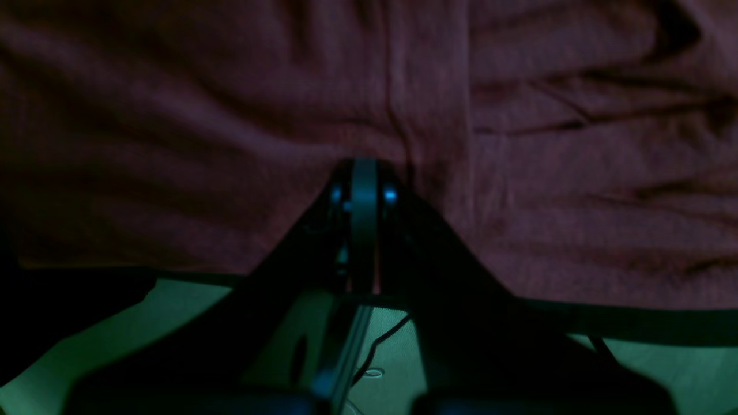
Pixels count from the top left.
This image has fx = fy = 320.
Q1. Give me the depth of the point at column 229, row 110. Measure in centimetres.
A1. 12.5

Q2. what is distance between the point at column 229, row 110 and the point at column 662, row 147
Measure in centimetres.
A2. 15.8

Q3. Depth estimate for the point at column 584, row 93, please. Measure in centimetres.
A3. 10.5

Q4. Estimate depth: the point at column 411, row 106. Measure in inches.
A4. 4.3

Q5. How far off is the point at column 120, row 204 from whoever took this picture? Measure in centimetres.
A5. 15.0

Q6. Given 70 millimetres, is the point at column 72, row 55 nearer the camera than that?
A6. no

